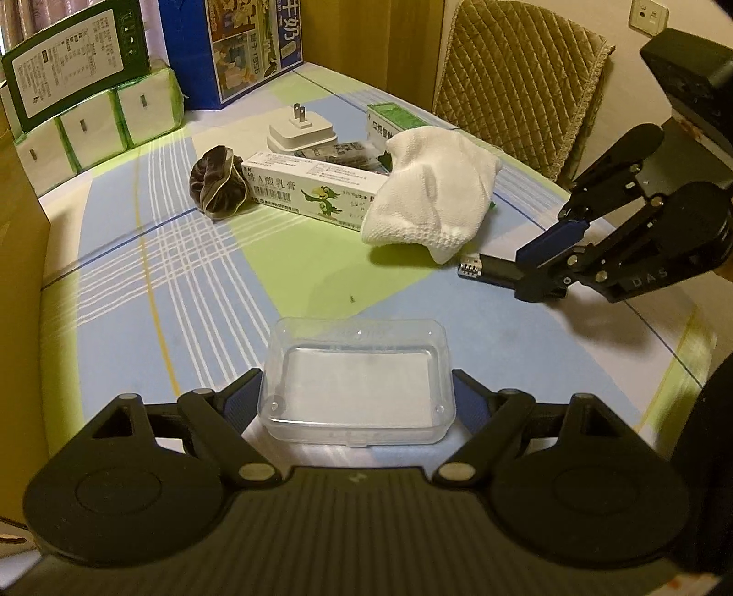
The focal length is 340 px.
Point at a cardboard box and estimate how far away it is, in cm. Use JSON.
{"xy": [334, 193], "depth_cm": 24.0}
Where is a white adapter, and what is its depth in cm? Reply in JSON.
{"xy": [293, 129], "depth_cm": 31.5}
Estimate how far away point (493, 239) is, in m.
0.255
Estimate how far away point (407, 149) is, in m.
0.208
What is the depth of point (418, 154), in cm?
21.2
